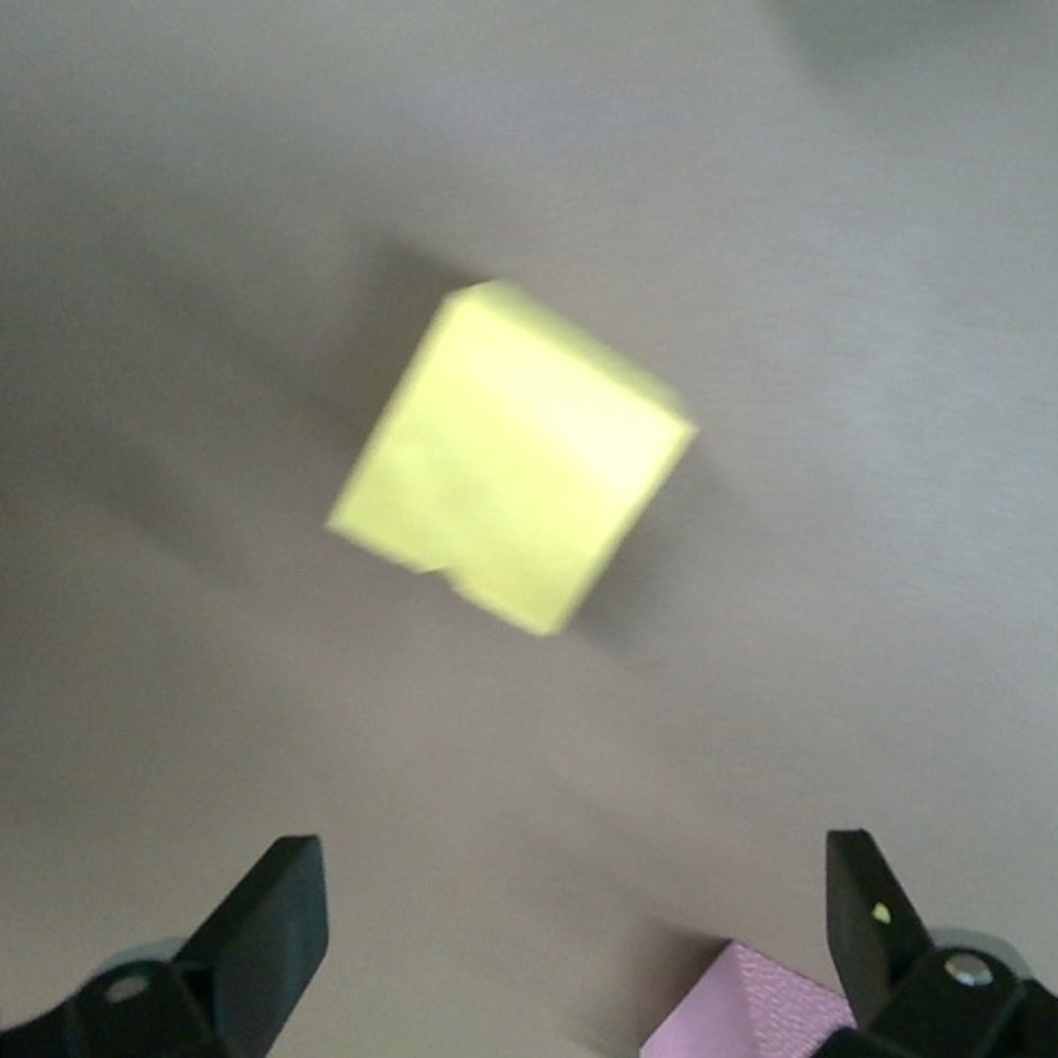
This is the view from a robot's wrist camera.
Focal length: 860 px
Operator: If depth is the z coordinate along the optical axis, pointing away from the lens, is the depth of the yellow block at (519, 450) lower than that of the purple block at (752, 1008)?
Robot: Yes
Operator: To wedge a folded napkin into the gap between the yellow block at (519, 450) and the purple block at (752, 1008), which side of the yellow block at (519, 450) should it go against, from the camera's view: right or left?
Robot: Right
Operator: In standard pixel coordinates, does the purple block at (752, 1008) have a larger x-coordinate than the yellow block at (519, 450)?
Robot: Yes
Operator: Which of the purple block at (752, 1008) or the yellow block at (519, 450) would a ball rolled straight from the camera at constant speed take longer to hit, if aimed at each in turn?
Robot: The purple block
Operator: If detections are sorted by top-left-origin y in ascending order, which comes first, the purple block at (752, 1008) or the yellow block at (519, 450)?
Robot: The yellow block
